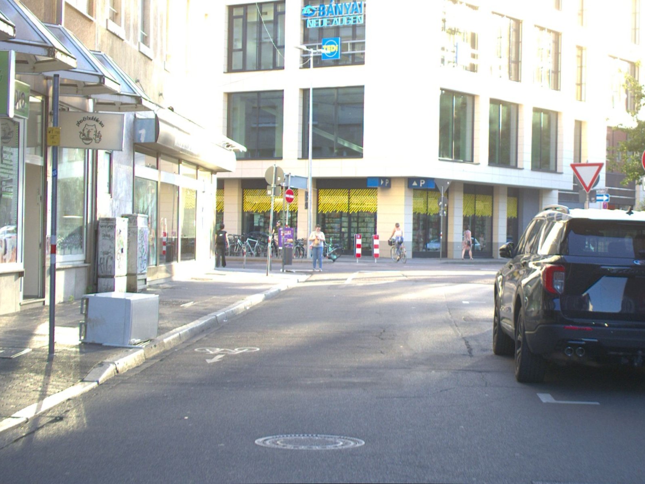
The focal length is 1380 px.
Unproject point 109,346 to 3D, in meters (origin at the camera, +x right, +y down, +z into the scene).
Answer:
(-2.44, 1.19, 15.84)

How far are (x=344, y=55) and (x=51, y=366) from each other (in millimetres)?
53025

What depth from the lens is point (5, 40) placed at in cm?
1593

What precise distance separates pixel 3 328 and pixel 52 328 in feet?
2.12

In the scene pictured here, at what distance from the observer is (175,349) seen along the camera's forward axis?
55.6ft

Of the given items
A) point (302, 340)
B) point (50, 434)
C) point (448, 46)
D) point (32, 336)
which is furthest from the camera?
point (448, 46)

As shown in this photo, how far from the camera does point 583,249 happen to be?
503 inches

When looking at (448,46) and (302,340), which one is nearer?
(302,340)

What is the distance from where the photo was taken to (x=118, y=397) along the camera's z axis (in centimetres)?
1240

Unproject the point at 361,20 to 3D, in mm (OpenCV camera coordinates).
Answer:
(1857, -10371, 65203)

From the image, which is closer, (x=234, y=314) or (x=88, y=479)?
(x=88, y=479)

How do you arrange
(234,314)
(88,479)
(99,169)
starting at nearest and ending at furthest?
1. (88,479)
2. (234,314)
3. (99,169)

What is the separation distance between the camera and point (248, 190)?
70.9 meters

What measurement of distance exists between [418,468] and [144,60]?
2142 cm

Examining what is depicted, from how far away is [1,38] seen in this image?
52.7ft

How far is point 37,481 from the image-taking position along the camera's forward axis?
8.28 meters

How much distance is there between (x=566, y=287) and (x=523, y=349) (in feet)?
12.5

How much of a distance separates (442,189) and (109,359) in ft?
177

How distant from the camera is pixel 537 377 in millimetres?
13486

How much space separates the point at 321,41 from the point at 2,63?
5079cm

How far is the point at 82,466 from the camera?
28.7 ft

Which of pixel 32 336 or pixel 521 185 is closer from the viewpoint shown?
pixel 32 336

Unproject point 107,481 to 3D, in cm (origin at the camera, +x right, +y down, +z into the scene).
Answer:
(-130, 145, 843)
